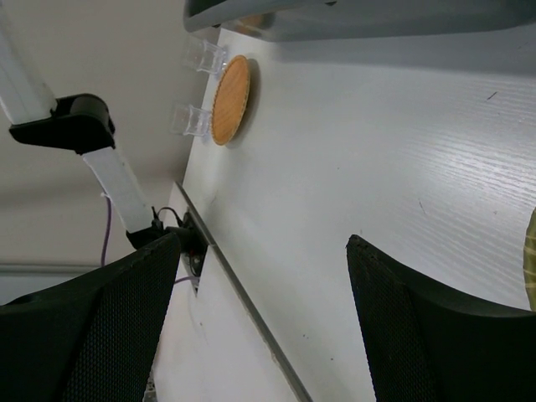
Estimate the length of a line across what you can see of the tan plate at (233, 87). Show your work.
Real span ≈ 17.5 cm
Edge pixels: (217, 143), (244, 57)
Span in the image = √((244 − 217)² + (143 − 57)²) = 90 px
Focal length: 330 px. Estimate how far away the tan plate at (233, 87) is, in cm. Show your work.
Distance = focal length × real span / span in the image = 330 × 17.5 / 90 = 64.2 cm
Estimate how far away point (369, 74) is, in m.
0.354
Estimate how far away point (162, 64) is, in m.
0.857
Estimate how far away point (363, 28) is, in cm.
32.1
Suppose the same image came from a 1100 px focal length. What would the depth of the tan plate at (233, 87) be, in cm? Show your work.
Distance = focal length × real span / span in the image = 1100 × 17.5 / 90 = 213.9 cm
